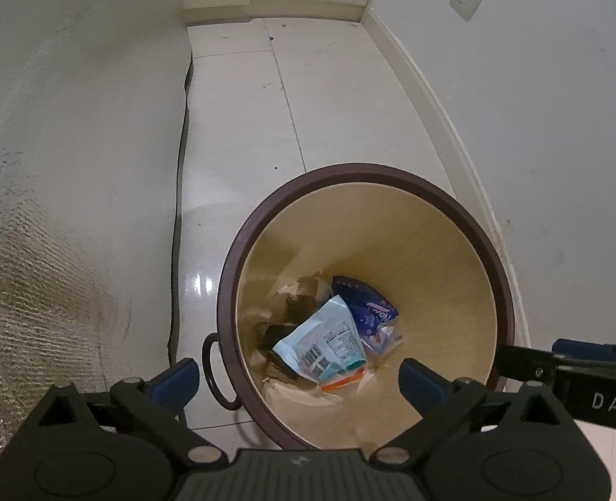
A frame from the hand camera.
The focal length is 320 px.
- Locate a skirting board and estimate the distance from the camera (mm).
- (440, 113), 612 mm
- For this image, determine the depth of the orange scrap seen at (341, 383). [mm]
- ~388 mm
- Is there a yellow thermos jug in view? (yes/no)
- No
- If I'm looking through this camera, how far away is the spot at pixel (171, 319)? [mm]
- ~414 mm
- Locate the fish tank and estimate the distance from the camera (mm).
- Not in this picture
- Is there a light blue snack bag in view? (yes/no)
- Yes
- Depth estimate for the spot at pixel (326, 181), please. [mm]
- ~245 mm
- For this image, determine the depth of the dark blue wrapper seen at (370, 312). [mm]
- ~418 mm
